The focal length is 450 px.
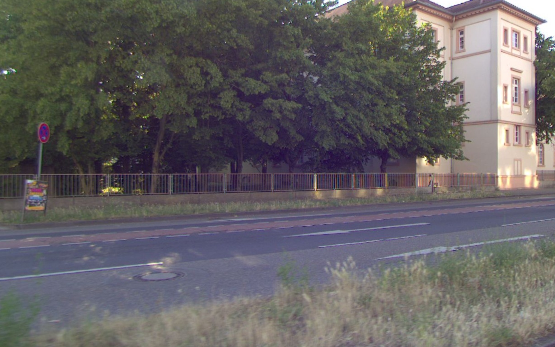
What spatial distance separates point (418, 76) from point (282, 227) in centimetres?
1730

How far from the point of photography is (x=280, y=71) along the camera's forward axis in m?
17.6

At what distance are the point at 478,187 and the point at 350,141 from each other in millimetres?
9045

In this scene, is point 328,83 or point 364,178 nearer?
point 328,83

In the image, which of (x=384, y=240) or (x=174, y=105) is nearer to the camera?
(x=384, y=240)

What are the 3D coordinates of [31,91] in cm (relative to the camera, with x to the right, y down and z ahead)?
(-841, -273, 1606)

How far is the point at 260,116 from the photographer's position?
2022 centimetres

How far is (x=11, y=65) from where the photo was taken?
16.3m

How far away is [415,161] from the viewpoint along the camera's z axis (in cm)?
3133

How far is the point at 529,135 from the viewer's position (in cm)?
3345

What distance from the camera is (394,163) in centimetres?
3264

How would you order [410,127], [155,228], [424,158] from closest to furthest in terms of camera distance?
[155,228], [410,127], [424,158]

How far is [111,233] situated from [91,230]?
2.55 ft

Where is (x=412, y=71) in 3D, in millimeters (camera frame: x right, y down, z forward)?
(7060, -5101, 22695)

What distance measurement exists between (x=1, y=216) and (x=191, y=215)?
5.53 m

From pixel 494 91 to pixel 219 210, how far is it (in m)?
23.7

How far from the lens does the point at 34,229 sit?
1223 centimetres

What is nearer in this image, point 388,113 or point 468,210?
point 468,210

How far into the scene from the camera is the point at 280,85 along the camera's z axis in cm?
1859

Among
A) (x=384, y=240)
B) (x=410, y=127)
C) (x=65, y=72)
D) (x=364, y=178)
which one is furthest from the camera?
(x=364, y=178)

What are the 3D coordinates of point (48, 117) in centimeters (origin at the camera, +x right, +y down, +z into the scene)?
(-741, -176, 1520)

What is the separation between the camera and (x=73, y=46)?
58.2 ft

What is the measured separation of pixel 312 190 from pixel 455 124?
1111cm
